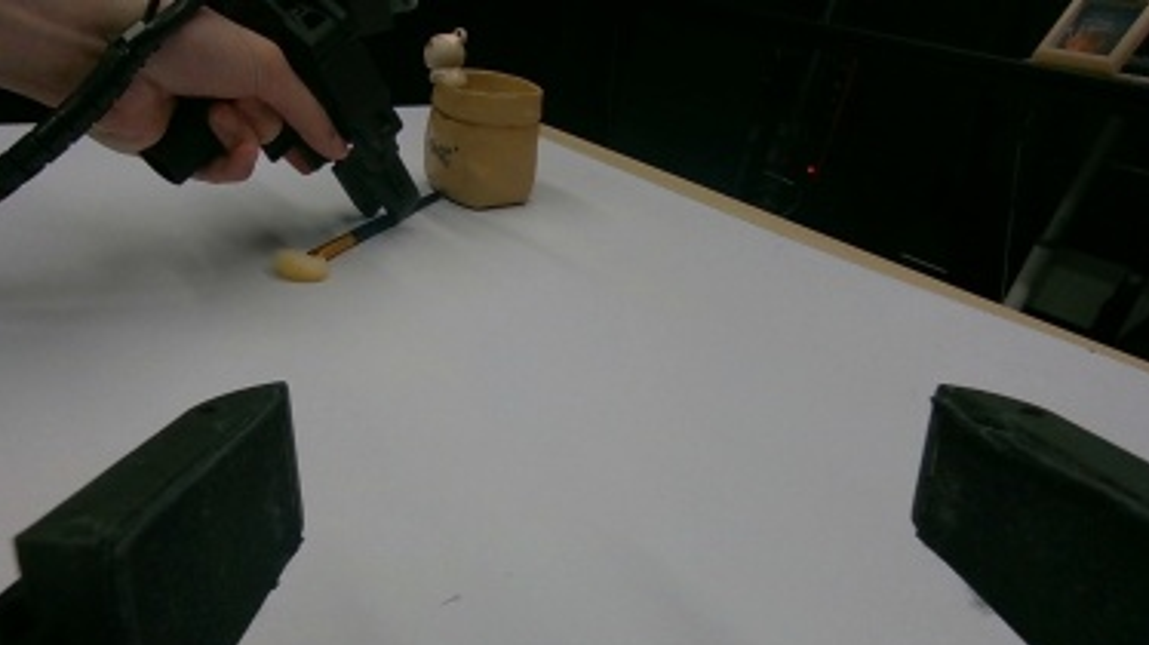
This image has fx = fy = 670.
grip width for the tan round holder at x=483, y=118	7 centimeters.
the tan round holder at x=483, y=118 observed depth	42 centimeters.
